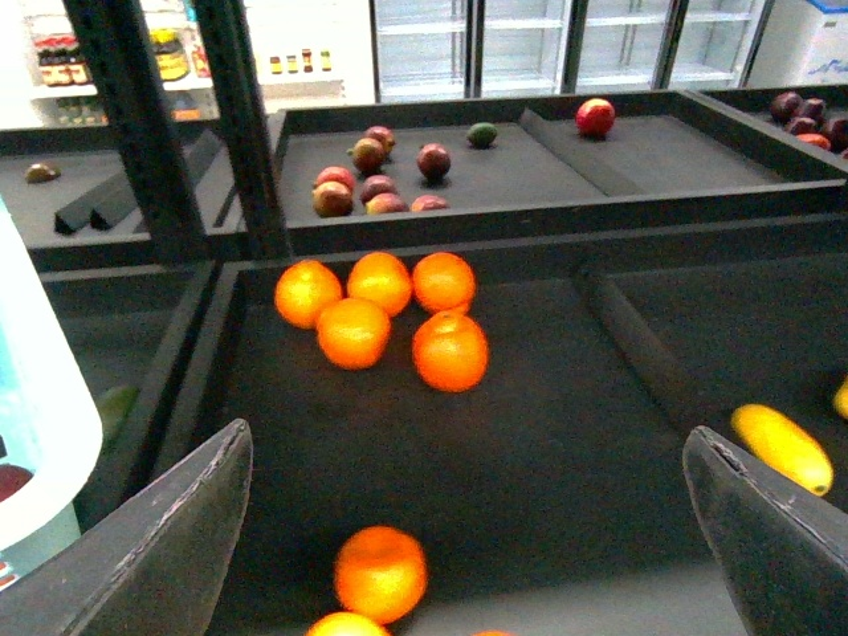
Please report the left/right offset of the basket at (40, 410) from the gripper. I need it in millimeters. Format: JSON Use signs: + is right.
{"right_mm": -177}
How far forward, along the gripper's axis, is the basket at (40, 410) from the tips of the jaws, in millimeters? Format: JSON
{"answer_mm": 104}
